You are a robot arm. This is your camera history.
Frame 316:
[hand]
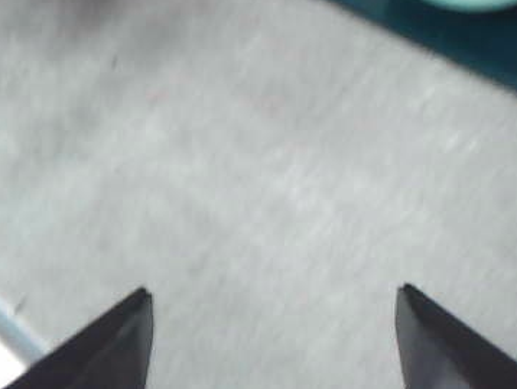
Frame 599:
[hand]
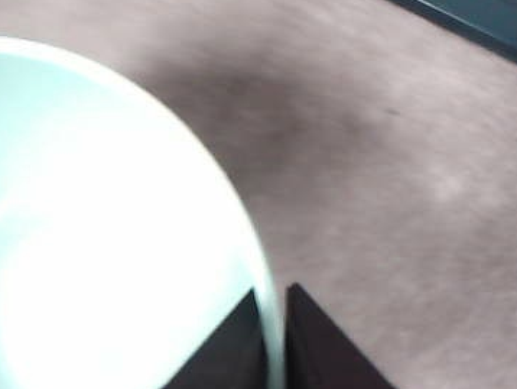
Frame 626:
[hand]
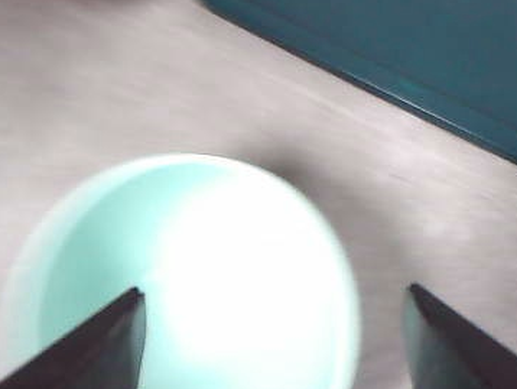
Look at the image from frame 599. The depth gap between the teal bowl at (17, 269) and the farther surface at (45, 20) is 43 mm.
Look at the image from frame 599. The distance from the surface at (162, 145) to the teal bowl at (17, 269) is 56 mm.
